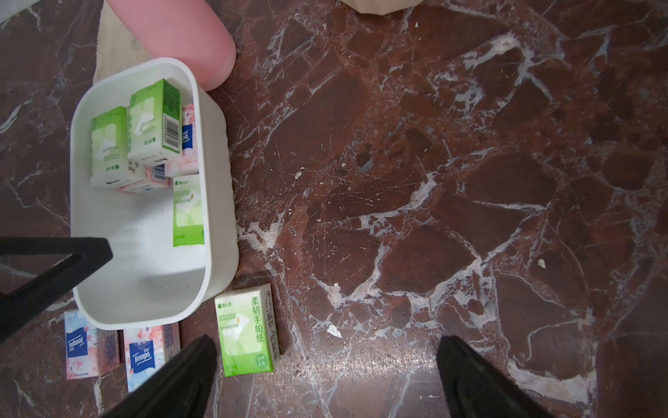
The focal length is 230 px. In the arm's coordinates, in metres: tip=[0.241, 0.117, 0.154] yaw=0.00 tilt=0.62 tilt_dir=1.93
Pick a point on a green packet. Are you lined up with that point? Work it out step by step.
Green packet: pixel (244, 308)
Where the gripper would land if lowered straight down: (363, 280)
Gap right in the image ≈ -0.114 m
Gap up in the image ≈ -0.026 m
Image right, in the arm's axes = (cos(yaw), sin(yaw)) = (cos(0.00), sin(0.00)) = (1.000, 0.000)
Image up, in the arm's axes = (-sin(yaw), cos(yaw)) = (0.000, 1.000)
Move = gap right × image right + gap up × image up = -0.114 × (1.000, 0.000) + (-0.026) × (0.000, 1.000) = (-0.114, -0.026) m
New position = tip + move = (0.241, 0.117) + (-0.114, -0.026) = (0.127, 0.091) m
Distance to move = √((-0.114)² + (-0.026)²) = 0.117 m
Lined up (within 0.02 m)? 0.117 ≥ 0.02, so no
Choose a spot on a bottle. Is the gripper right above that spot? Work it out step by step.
Bottle: pixel (179, 29)
Where the gripper would land if lowered straight down: (363, 280)
Gap right in the image ≈ -0.173 m
Gap up in the image ≈ 0.231 m
Image right, in the arm's axes = (cos(yaw), sin(yaw)) = (cos(0.00), sin(0.00)) = (1.000, 0.000)
Image up, in the arm's axes = (-sin(yaw), cos(yaw)) = (0.000, 1.000)
Move = gap right × image right + gap up × image up = -0.173 × (1.000, 0.000) + 0.231 × (0.000, 1.000) = (-0.173, 0.231) m
New position = tip + move = (0.241, 0.117) + (-0.173, 0.231) = (0.068, 0.348) m
Distance to move = √((-0.173)² + 0.231²) = 0.289 m
Lined up (within 0.02 m)? 0.289 ≥ 0.02, so no
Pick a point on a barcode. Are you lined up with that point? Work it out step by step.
Barcode: pixel (170, 125)
Where the gripper would land if lowered straight down: (363, 280)
Gap right in the image ≈ -0.193 m
Gap up in the image ≈ 0.147 m
Image right, in the arm's axes = (cos(yaw), sin(yaw)) = (cos(0.00), sin(0.00)) = (1.000, 0.000)
Image up, in the arm's axes = (-sin(yaw), cos(yaw)) = (0.000, 1.000)
Move = gap right × image right + gap up × image up = -0.193 × (1.000, 0.000) + 0.147 × (0.000, 1.000) = (-0.193, 0.147) m
New position = tip + move = (0.241, 0.117) + (-0.193, 0.147) = (0.048, 0.264) m
Distance to move = √((-0.193)² + 0.147²) = 0.243 m
Lined up (within 0.02 m)? 0.243 ≥ 0.02, so no
